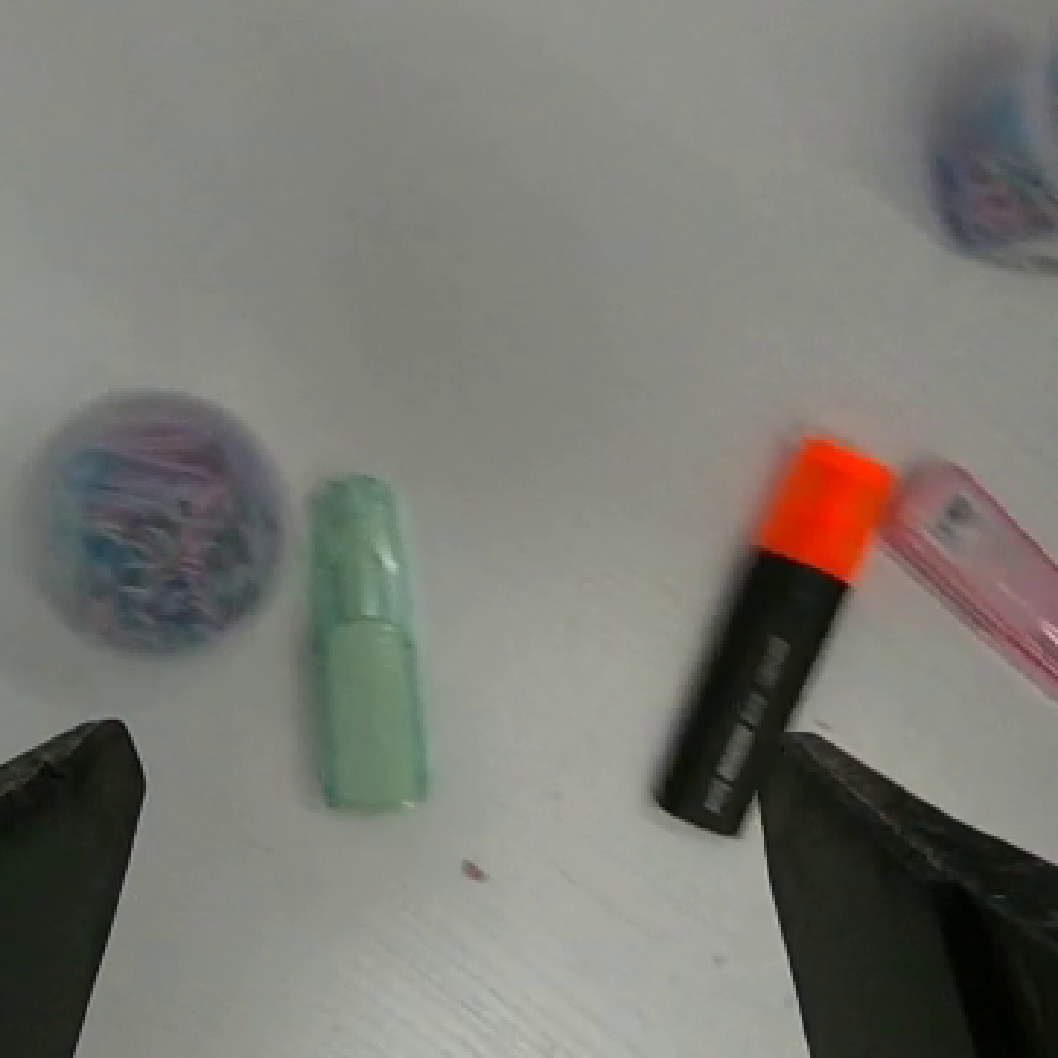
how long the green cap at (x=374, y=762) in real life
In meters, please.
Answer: Approximately 0.084 meters.
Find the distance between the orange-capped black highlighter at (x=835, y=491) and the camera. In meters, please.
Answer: Approximately 0.293 meters.
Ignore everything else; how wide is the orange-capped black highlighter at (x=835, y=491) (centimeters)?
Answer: Approximately 2.4 centimeters.
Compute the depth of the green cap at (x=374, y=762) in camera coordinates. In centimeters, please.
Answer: Approximately 28.7 centimeters.
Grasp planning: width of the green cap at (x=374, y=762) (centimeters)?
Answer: Approximately 2.6 centimeters.
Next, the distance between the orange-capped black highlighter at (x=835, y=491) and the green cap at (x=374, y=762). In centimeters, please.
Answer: Approximately 13.6 centimeters.
